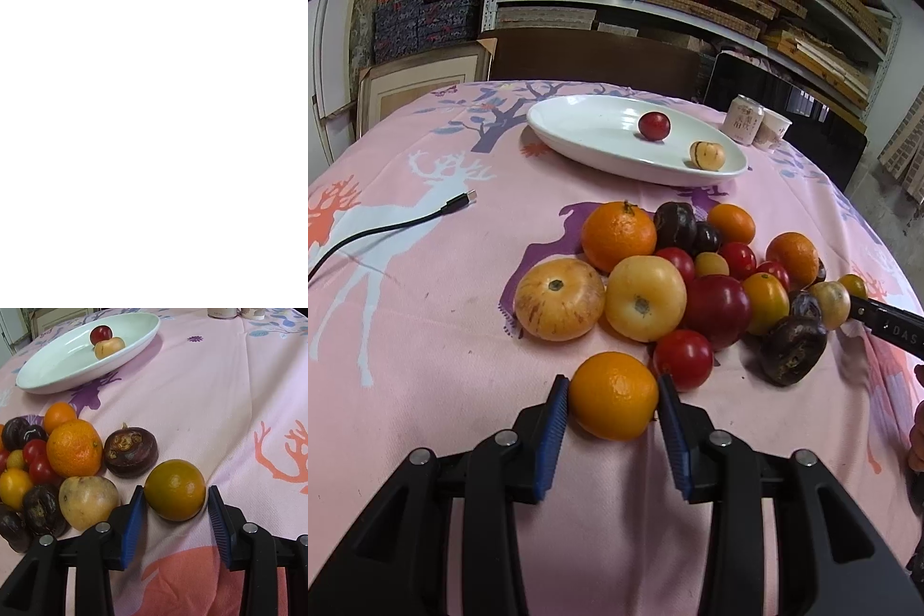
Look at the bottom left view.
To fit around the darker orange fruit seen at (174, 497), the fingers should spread 3.7 cm.
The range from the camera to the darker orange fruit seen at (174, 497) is 10.1 cm.
